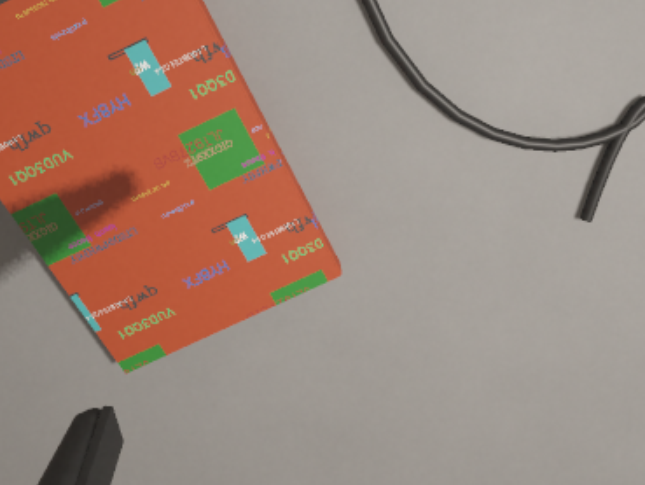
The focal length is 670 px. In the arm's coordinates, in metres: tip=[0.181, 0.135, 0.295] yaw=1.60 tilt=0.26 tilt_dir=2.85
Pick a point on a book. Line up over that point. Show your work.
Book: pixel (130, 151)
Going straight down, the gripper lands at: (327, 119)
Gap right in the picture ≈ -0.088 m
Gap up in the picture ≈ -0.008 m
Picture right, in the arm's axes = (cos(yaw), sin(yaw)) = (cos(1.60), sin(1.60)) = (-0.029, 1.000)
Picture up, in the arm's axes = (-sin(yaw), cos(yaw)) = (-1.000, -0.029)
Move = gap right * picture right + gap up * picture up = -0.088 * (-0.029, 1.000) + (-0.008) * (-1.000, -0.029) = (0.011, -0.088) m
Goal = tip + move = (0.181, 0.135) + (0.011, -0.088) = (0.192, 0.047) m
Length of the move = sqrt(0.011^2 + (-0.088)^2) = 0.089 m
Lined up before moving (within 0.02 m)? 0.089 >= 0.02, so no
